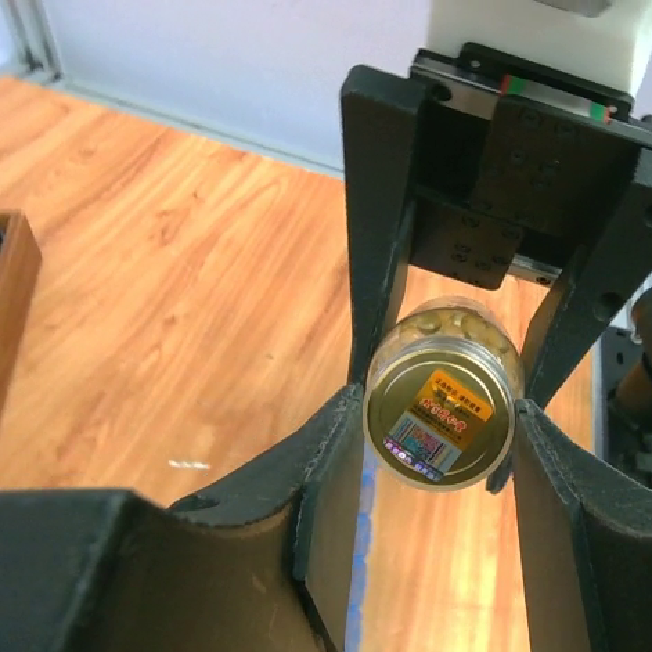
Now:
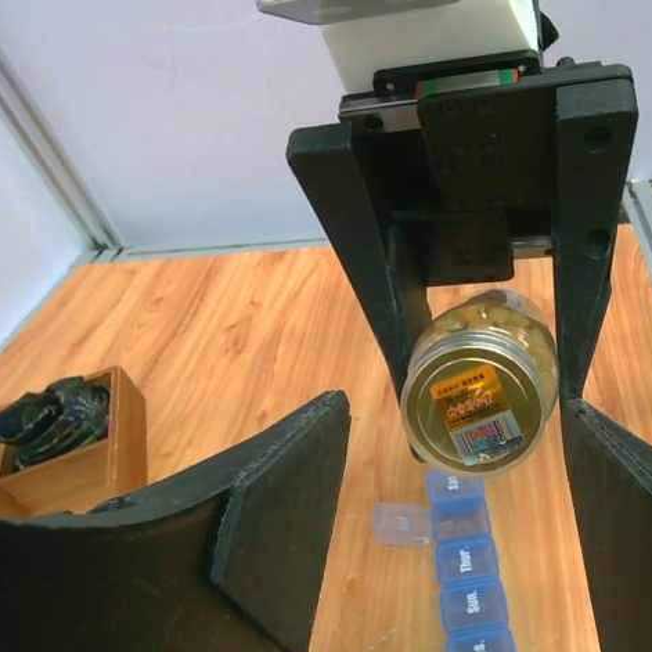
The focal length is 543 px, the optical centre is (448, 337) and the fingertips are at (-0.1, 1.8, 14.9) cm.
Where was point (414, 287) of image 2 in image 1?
[402, 264]
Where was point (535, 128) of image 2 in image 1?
[597, 171]
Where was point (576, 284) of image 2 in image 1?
[571, 335]
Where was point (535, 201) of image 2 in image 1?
[557, 234]
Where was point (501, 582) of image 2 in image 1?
[366, 564]
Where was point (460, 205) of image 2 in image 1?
[486, 207]
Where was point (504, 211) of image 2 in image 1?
[524, 230]
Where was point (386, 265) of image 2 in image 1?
[394, 241]
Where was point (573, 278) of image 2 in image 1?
[572, 329]
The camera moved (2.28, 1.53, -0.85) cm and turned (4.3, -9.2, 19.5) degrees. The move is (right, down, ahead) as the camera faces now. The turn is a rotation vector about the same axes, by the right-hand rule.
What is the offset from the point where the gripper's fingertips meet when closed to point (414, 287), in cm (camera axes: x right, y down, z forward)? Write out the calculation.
In image 1: (402, 264)
Lens distortion: small
Without the rotation = (402, 264) rotated by (-4.3, 9.2, -19.5) degrees = (473, 309)
Parallax in x = 473 - 414 = 59 px
Pixels from centre = 473 - 448 = 25 px
Depth = (focal length * move right - pixels from centre * move ahead) / parallax = (543 * 2.28 - 25 * (-0.85)) / 59 = (1238.04 - (-21.25)) / 59 = 1259.29 / 59 = 21.3 cm
Right of the camera = (x - centre x) * depth / focal length = (414 - 448) * 21.3 / 543 = -1.3 cm
Down from the camera = (y - centre y) * depth / focal length = (287 - 337) * 21.3 / 543 = -2.0 cm
From the fingertips = (right, down, depth) - fingertips = (-1.3, -2.0, 21.3) - (-0.1, 1.8, 14.9) = (-1.2, -3.8, 6.4) cm
Between the fingers? no
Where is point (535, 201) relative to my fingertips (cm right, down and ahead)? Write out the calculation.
In image 1: (557, 234)
Lens distortion: small
Without the rotation = (557, 234) rotated by (-4.3, 9.2, -19.5) degrees = (612, 226)
Parallax in x = 612 - 535 = 77 px
Pixels from centre = 612 - 448 = 164 px
Depth = (focal length * move right - pixels from centre * move ahead) / parallax = (543 * 2.28 - 164 * (-0.85)) / 77 = (1238.04 - (-139.4)) / 77 = 1377.44 / 77 = 17.9 cm
Right of the camera = (x - centre x) * depth / focal length = (535 - 448) * 17.9 / 543 = 2.9 cm
Down from the camera = (y - centre y) * depth / focal length = (201 - 337) * 17.9 / 543 = -4.5 cm
From the fingertips = (right, down, depth) - fingertips = (2.9, -4.5, 17.9) - (-0.1, 1.8, 14.9) = (3.0, -6.3, 3.0) cm
Between the fingers? no
